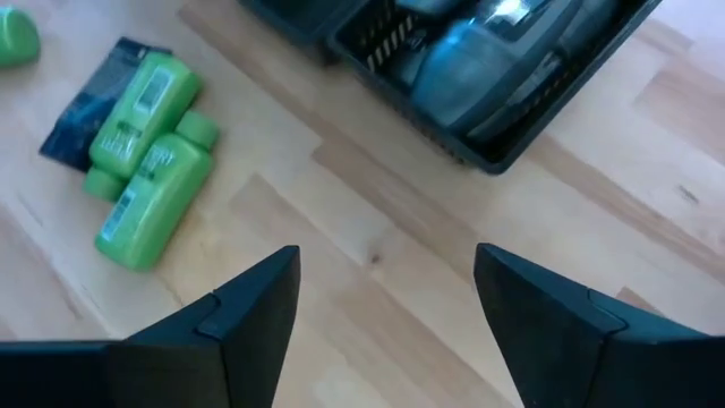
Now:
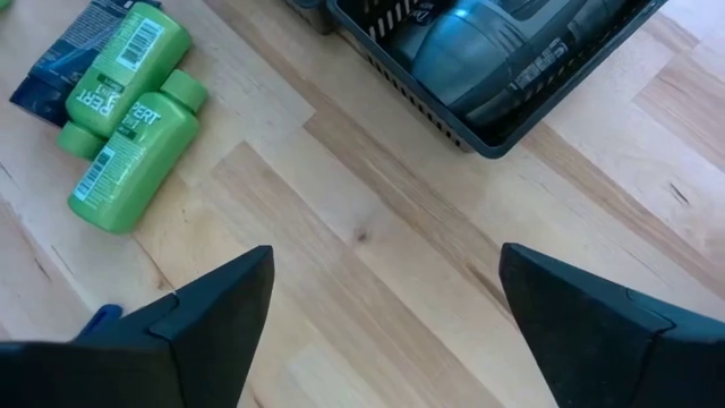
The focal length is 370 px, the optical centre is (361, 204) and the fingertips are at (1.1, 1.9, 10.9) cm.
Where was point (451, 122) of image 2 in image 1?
[452, 143]
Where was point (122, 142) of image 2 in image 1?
[142, 183]
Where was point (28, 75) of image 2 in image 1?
[55, 127]
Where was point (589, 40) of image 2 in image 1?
[581, 52]
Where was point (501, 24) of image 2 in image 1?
[491, 48]
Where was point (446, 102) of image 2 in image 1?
[446, 123]
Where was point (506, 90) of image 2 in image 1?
[504, 106]
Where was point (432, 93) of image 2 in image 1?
[431, 116]
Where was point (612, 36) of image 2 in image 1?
[603, 47]
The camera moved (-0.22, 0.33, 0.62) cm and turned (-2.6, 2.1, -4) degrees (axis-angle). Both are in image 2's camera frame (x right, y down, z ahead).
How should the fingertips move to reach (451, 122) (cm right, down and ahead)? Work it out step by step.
Match in image 1: (452, 143)
Lens distortion: small
Without the rotation = (452, 143) rotated by (2.6, -2.1, 4) degrees = (443, 132)
Shift in y = 132 - 122 = 10 px
Pixels from centre = 132 - 204 = -72 px
Depth = (focal length · move down - pixels from centre · move ahead) / shift = (370 · 0.33 - (-72) · 0.62) / 10 = (122.1 - (-44.64)) / 10 = 166.74 / 10 = 16.7 cm
Right of the camera = (x - centre x) · depth / focal length = (451 - 361) · 16.7 / 370 = 4.1 cm
Down from the camera = (y - centre y) · depth / focal length = (122 - 204) · 16.7 / 370 = -3.7 cm
Offset = (right, down, depth) - fingertips = (4.1, -3.7, 16.7) - (1.1, 1.9, 10.9) = (3.0, -5.6, 5.8) cm
Between the fingers? no
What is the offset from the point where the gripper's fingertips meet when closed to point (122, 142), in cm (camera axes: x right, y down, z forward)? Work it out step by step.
Match in image 1: (142, 183)
Lens distortion: small
Without the rotation = (142, 183) rotated by (2.6, -2.1, 4) degrees = (125, 149)
Shift in y = 149 - 142 = 7 px, too small to triangulate
Depth by eye ≈ 20.2 cm
Right of the camera ≈ -13.2 cm
Down from the camera ≈ -3.5 cm
Offset = (right, down, depth) - fingertips = (-13.2, -3.5, 20.2) - (1.1, 1.9, 10.9) = (-14.3, -5.4, 9.3) cm
Between the fingers? no
